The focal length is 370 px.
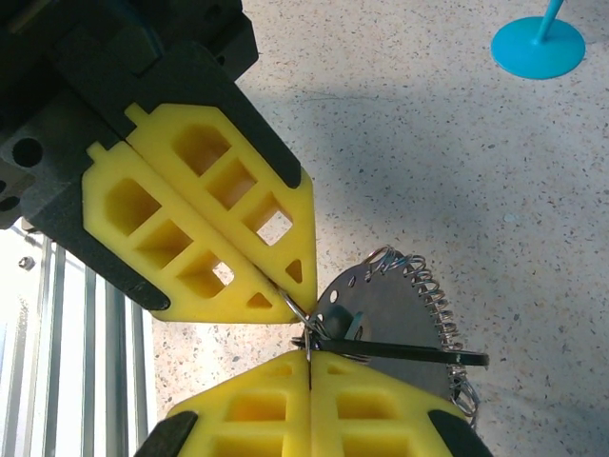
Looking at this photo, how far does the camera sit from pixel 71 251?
0.274ft

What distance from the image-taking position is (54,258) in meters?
0.328

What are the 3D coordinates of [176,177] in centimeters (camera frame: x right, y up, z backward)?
(-2.9, 1.2, -8.4)

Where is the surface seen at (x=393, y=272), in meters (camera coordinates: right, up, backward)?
(0.033, -0.015, -0.142)

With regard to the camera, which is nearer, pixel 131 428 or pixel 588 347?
pixel 588 347

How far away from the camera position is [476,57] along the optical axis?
336mm

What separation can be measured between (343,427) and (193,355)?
23.7 cm

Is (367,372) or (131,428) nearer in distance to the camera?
(367,372)

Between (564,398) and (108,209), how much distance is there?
0.864ft

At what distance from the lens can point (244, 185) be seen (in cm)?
9.1

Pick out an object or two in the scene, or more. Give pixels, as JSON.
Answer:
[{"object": "keyring", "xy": [433, 294]}]

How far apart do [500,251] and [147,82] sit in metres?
0.255

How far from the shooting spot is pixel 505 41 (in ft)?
1.096

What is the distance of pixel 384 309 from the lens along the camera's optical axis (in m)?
0.137

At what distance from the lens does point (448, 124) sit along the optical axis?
31.3 cm

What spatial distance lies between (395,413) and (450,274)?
214 mm

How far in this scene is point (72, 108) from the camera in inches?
3.15
